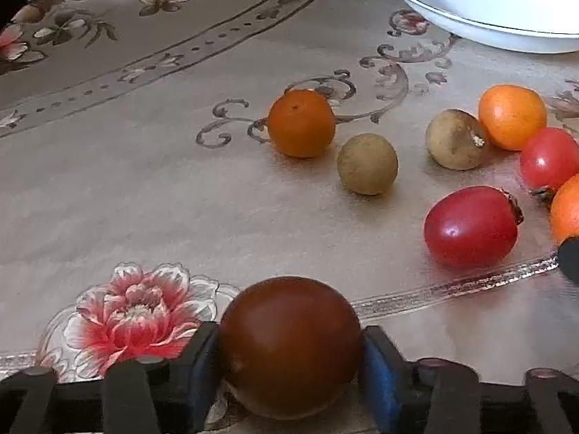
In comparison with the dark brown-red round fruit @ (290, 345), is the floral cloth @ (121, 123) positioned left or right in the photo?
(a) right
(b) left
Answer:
(b) left
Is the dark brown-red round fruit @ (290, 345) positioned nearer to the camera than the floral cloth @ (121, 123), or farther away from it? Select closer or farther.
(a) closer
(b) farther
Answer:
(a) closer
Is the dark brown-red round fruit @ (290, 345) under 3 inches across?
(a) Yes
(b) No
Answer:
(a) Yes
